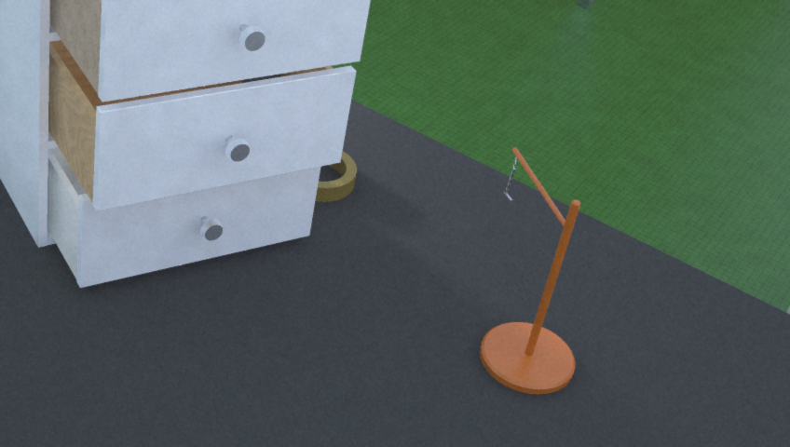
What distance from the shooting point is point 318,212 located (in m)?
1.813

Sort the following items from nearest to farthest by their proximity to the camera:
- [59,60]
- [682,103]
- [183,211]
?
[59,60]
[183,211]
[682,103]

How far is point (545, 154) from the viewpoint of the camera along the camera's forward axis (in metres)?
3.693

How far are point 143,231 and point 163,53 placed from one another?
0.280m

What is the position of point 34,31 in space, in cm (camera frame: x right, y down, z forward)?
(-40.2, -21.5, 149.1)

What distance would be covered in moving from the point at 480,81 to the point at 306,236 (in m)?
2.267

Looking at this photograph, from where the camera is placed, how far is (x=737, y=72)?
4.256 m

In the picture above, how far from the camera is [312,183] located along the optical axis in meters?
1.694

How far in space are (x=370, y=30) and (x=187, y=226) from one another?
8.272ft

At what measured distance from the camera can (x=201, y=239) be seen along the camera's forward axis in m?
1.653

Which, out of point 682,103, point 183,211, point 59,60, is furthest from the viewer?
point 682,103

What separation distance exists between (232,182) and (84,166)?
0.564 feet

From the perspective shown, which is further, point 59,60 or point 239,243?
point 239,243

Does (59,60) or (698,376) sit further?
(698,376)

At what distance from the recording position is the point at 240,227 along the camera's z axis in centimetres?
167.6

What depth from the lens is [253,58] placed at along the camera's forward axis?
1461mm

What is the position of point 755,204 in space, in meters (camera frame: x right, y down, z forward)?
(0.992, -0.052, 3.672)

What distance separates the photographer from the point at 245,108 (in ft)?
4.933

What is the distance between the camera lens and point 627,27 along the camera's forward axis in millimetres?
4371

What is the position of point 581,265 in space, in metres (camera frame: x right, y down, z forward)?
(0.254, 0.058, 1.819)

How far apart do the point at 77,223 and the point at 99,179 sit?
123 millimetres

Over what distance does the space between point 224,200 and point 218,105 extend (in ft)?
0.604
